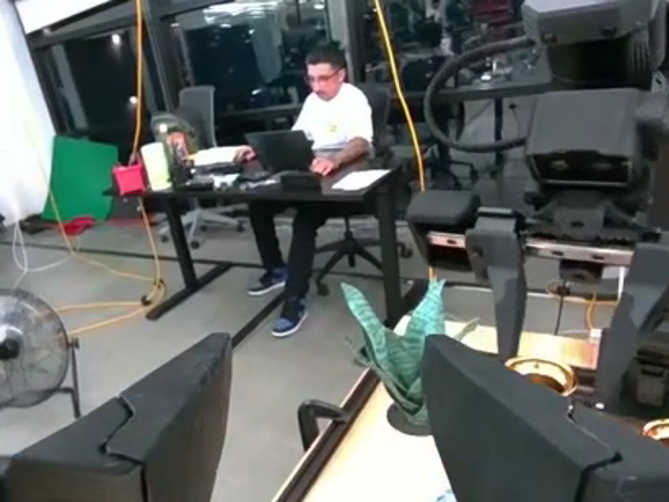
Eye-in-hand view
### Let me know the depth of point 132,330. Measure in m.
I'd say 2.922m.

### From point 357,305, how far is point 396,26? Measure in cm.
The distance is about 340.8cm.

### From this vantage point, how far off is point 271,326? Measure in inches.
Depth: 110.6in.

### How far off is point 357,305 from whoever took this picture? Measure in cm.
About 67.9cm from the camera.

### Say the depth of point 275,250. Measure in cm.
Somewhere near 313.3cm.

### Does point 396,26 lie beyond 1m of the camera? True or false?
True

